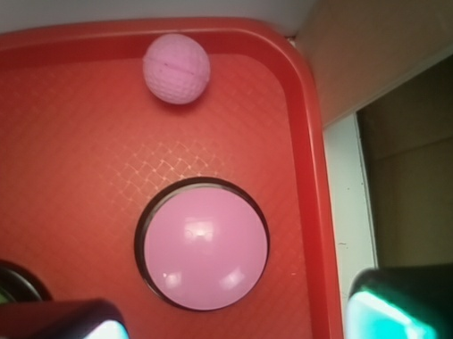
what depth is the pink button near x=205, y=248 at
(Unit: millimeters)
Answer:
Depth: 172 millimeters.
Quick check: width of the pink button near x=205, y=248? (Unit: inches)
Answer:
I'd put it at 3.2 inches.
